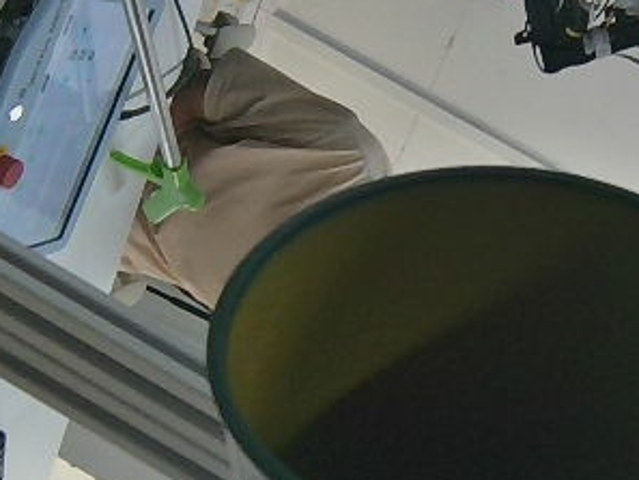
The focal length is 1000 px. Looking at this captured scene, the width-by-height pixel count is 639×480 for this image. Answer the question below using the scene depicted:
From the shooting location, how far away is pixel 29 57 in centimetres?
87.0

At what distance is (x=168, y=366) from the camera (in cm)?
50.0

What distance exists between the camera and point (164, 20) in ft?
3.711

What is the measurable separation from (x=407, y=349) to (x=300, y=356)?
0.024 meters

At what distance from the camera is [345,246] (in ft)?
0.571

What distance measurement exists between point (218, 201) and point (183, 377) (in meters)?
1.098

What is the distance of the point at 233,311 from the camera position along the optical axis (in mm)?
157

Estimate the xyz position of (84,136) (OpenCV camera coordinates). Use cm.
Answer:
(-23.4, -10.3, 104.4)

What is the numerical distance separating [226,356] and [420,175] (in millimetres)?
48

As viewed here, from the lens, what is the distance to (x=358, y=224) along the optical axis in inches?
6.82

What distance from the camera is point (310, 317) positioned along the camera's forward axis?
17.6 cm

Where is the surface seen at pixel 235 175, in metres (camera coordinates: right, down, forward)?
(-0.127, -0.098, 1.568)

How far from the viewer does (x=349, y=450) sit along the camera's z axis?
19.3cm

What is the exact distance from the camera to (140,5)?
906 mm

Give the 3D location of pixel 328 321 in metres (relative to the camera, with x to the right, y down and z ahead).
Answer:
(0.002, 0.015, 0.179)
